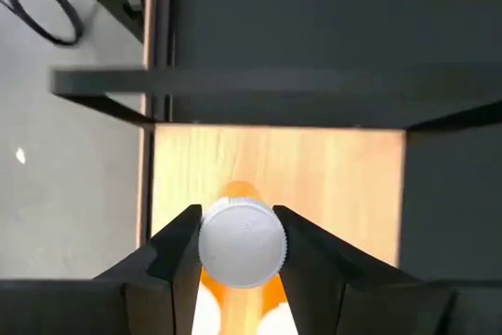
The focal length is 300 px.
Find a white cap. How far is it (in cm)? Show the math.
Position in the image: (243, 245)
Edges: (242, 197), (242, 288)
Size in the image = 288 - 197 = 91 px
Real size ≈ 2.5 cm
Distance from the camera = focal length × real size / size in the image = 300 × 2.5 / 91 = 8.2 cm
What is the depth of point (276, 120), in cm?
28.2
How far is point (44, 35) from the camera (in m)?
1.245
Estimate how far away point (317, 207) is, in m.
0.233
